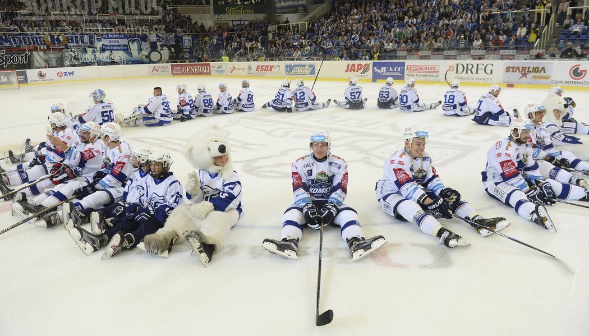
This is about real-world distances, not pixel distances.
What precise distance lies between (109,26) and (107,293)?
35.7 metres

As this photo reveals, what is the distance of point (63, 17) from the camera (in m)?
32.7

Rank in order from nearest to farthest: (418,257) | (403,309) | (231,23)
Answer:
(403,309) < (418,257) < (231,23)

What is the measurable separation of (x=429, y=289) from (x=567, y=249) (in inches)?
72.9

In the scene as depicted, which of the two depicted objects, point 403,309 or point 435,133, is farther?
point 435,133

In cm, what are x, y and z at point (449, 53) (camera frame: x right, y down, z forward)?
(766, -570, 2072)

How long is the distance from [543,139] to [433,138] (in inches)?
131

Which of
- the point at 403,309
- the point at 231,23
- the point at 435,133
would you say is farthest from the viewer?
the point at 231,23

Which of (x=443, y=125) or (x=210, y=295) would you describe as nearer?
(x=210, y=295)

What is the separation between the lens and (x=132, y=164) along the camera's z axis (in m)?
5.03

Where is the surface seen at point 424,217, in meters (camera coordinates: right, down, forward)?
(1.49, 0.57, 4.80)

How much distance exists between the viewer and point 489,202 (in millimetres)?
5957

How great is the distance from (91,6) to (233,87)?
1937 cm

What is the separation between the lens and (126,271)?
166 inches

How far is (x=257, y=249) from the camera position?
4691mm

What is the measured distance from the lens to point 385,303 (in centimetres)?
360

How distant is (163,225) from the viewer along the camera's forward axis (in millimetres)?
4812

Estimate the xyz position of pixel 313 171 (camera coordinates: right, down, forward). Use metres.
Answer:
(0.23, 0.04, 5.02)

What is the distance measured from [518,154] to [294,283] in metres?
3.69

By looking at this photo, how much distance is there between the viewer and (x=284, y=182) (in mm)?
7117

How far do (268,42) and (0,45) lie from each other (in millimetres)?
19627

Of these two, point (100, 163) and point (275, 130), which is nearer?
point (100, 163)

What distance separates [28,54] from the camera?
2789 cm
